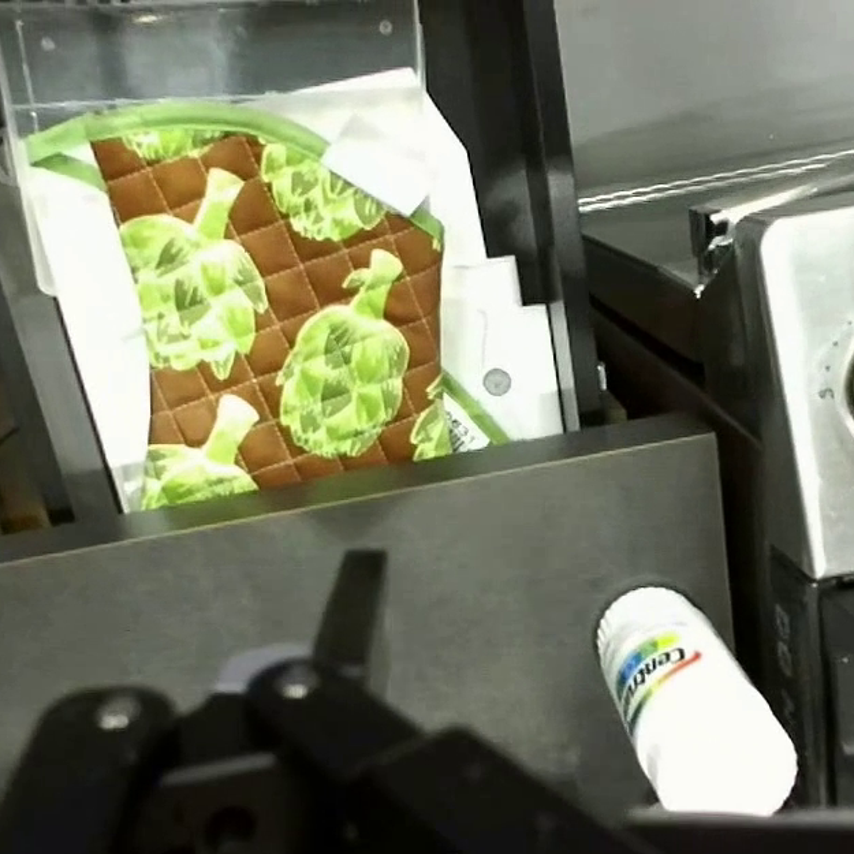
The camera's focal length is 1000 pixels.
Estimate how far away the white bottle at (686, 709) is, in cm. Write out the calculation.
Actual size ≈ 4.9 cm
Opposite edges: (629, 738), (747, 679)
Apparent size = √((747 − 629)² + (738 − 679)²) = 132 px
Depth = focal length × actual size ÷ apparent size = 1000 × 4.9 ÷ 132 = 37.1 cm
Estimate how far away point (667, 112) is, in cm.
116.1
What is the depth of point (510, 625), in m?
0.45
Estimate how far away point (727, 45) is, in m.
1.15
